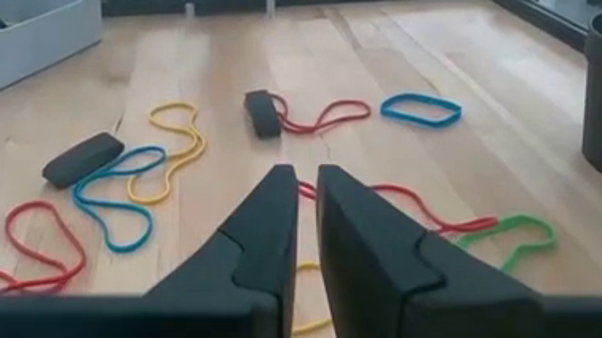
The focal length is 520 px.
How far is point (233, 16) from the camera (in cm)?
68.2
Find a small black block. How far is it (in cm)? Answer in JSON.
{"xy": [98, 149], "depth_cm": 38.0}
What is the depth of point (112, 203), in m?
0.346
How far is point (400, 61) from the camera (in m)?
0.544
